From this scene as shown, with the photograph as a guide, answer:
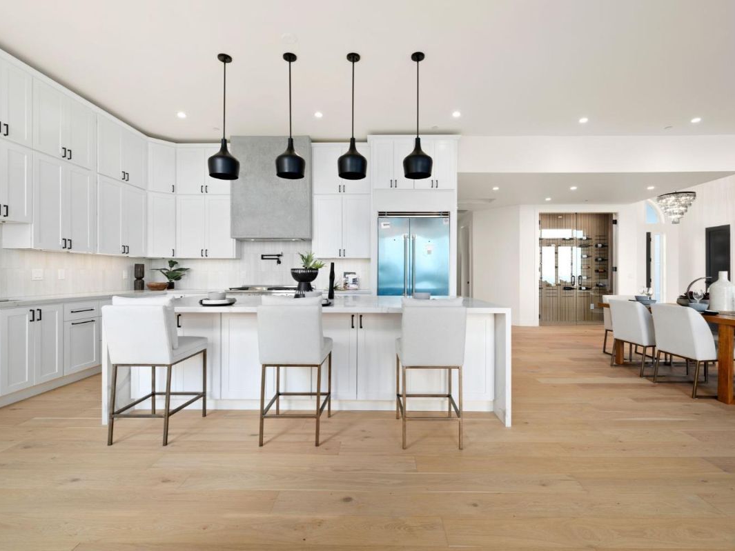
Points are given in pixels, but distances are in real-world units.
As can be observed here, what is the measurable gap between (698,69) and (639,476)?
12.2 ft

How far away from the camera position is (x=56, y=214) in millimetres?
3503

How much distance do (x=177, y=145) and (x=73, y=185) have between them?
165cm

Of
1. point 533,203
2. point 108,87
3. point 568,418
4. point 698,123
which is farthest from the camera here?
point 533,203

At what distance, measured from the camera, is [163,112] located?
13.7 ft

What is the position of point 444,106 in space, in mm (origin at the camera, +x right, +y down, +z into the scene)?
(881, -1944, 4005)

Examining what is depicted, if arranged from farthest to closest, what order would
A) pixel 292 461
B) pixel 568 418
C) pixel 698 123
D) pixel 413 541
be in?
1. pixel 698 123
2. pixel 568 418
3. pixel 292 461
4. pixel 413 541

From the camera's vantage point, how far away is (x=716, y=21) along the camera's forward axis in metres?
2.65

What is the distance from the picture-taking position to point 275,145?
484 cm

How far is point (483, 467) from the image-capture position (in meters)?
2.04

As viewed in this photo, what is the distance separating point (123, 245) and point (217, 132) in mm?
1932

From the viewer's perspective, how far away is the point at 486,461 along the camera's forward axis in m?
2.10

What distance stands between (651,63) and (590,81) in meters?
0.47

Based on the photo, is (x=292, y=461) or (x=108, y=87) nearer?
(x=292, y=461)

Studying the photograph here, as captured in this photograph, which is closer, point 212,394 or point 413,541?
point 413,541

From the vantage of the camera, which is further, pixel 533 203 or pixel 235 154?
pixel 533 203

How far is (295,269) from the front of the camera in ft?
9.46

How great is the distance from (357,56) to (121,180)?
3403 mm

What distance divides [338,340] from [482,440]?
4.14ft

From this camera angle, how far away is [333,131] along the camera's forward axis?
473 centimetres

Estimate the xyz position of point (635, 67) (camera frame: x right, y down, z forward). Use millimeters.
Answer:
(2510, -1947, 3266)

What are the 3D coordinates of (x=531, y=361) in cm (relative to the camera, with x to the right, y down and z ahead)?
(212, 111, 449)

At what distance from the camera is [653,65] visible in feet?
10.6
